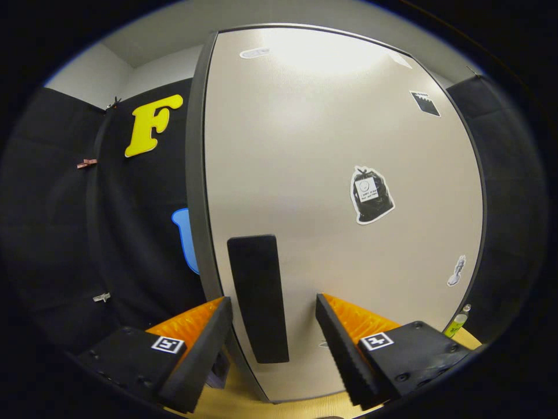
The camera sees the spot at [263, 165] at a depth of 5.5 in.
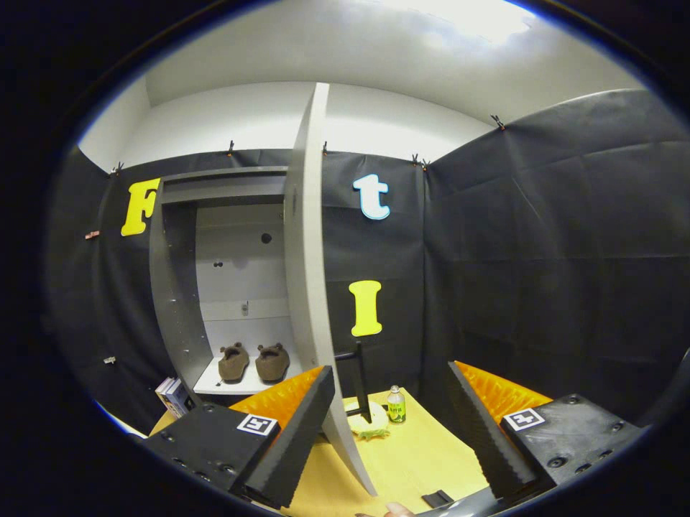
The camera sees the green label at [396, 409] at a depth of 19.5 in.
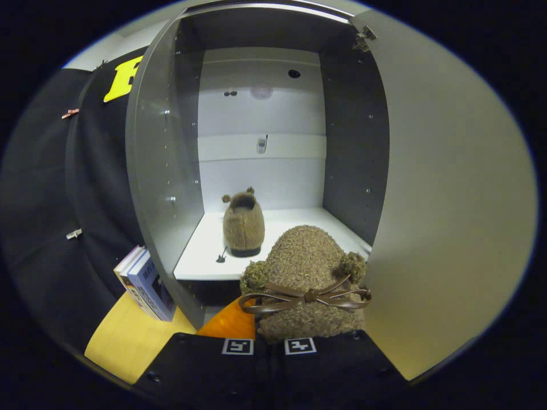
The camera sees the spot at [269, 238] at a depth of 14.4 in.
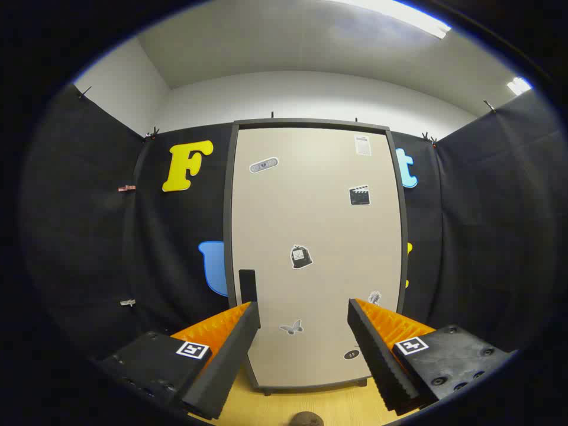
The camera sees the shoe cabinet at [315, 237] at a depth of 13.2 in.
